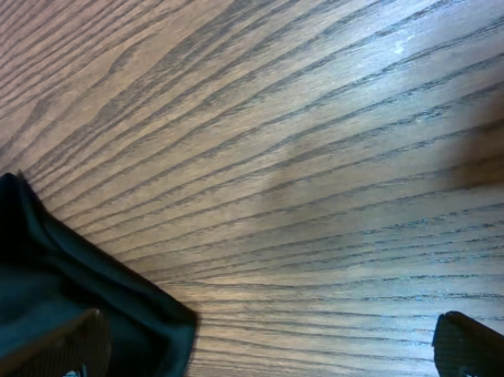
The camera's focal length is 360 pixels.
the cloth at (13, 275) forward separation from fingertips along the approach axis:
11.3 cm
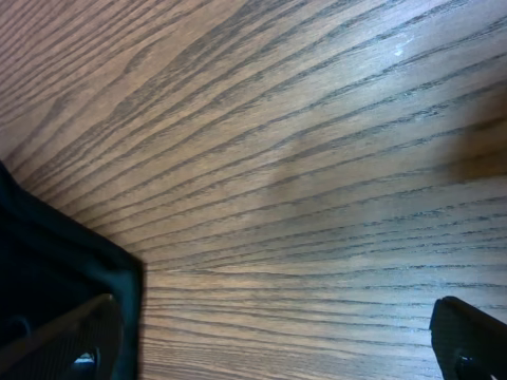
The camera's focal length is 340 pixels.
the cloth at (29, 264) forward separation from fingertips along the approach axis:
12.8 cm
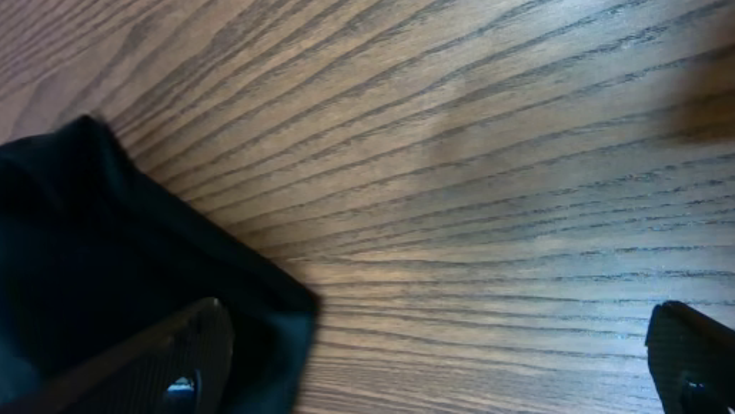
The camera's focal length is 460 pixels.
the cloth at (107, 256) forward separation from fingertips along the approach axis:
11.5 cm
